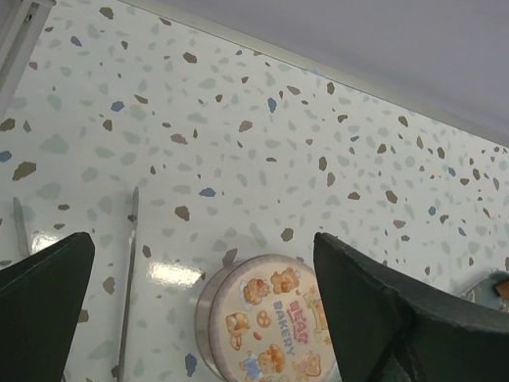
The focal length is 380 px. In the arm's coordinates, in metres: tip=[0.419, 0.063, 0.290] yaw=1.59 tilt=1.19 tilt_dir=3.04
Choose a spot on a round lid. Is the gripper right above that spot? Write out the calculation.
Round lid: at (269, 334)
Where the gripper would land: (138, 281)
Gap right in the picture ≈ 0.116 m
Gap up in the picture ≈ -0.050 m
Picture right, in the arm's axes = (cos(yaw), sin(yaw)) = (cos(1.59), sin(1.59)) = (-0.019, 1.000)
Picture up, in the arm's axes = (-sin(yaw), cos(yaw)) = (-1.000, -0.019)
Move = gap right × picture right + gap up × picture up = 0.116 × (-0.019, 1.000) + (-0.050) × (-1.000, -0.019) = (0.048, 0.117) m
Target = tip + move = (0.419, 0.063) + (0.048, 0.117) = (0.467, 0.180) m
Length of the move = √(0.048² + 0.117²) = 0.126 m
Lined up (within 0.02 m)? 0.126 ≥ 0.02, so no
